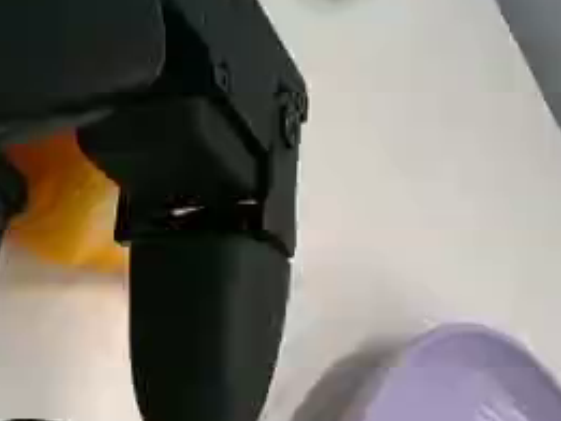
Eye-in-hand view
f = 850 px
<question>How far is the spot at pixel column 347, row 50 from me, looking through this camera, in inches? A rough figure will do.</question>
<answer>Approximately 13 in</answer>
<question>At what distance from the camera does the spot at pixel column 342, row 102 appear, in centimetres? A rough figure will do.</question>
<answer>Approximately 32 cm</answer>
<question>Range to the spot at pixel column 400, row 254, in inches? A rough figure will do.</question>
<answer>Approximately 13 in</answer>
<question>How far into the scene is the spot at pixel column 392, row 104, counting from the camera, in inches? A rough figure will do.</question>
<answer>Approximately 14 in</answer>
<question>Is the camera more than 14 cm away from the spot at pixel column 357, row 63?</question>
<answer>Yes</answer>
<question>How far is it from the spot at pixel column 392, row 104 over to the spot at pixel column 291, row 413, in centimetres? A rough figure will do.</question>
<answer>Approximately 15 cm</answer>
